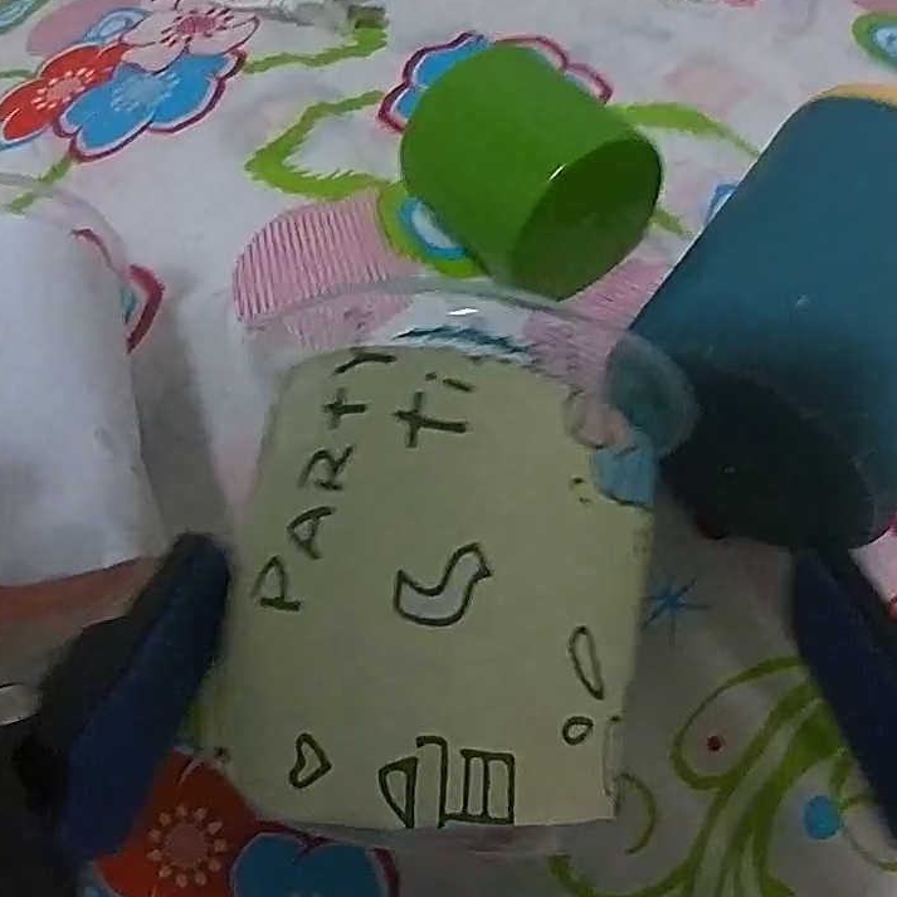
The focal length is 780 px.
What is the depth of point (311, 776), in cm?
7.7
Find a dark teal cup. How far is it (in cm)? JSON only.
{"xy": [832, 335], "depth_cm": 12.9}
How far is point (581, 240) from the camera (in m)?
0.188
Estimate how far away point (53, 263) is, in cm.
13.6
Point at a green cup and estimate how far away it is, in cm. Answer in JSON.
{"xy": [530, 184], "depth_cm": 16.7}
